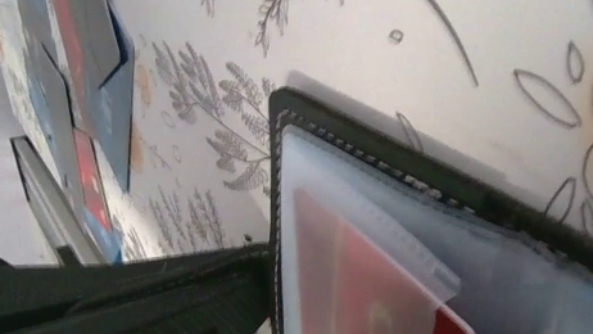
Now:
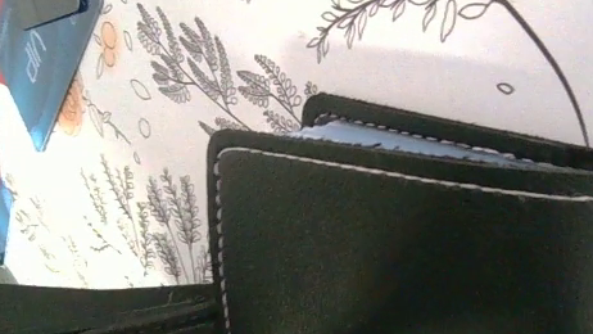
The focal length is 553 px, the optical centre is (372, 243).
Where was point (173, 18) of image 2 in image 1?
[174, 48]
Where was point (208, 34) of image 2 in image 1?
[196, 54]
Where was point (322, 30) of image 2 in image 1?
[262, 23]
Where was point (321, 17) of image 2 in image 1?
[259, 11]
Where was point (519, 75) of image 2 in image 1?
[403, 17]
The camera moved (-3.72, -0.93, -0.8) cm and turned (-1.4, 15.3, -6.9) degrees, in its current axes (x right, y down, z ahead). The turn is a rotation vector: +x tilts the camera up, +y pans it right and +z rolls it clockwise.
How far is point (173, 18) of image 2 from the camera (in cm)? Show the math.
Match in image 1: (174, 48)
Lens distortion: small
Corrected for the turn = (174, 48) rotated by (1.4, -15.3, 6.9) degrees = (14, -32)
Disparity in x = 14 − 173 = -159 px
Pixels from centre = 14 − 372 = -358 px
Depth = (focal length × move right − pixels from centre × move ahead) / disparity = (553 × (-3.72) − (-358) × (-0.8)) / (-159) = (-2057.16 − 286.4) / (-159) = -2343.56 / (-159) = 14.7 cm
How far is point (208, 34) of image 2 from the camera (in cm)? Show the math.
Match in image 1: (196, 54)
Lens distortion: small
Corrected for the turn = (196, 54) rotated by (1.4, -15.3, 6.9) degrees = (41, -19)
Disparity in x = 41 − 208 = -167 px
Pixels from centre = 41 − 372 = -331 px
Depth = (focal length × move right − pixels from centre × move ahead) / disparity = (553 × (-3.72) − (-331) × (-0.8)) / (-167) = (-2057.16 − 264.8) / (-167) = -2321.96 / (-167) = 13.9 cm
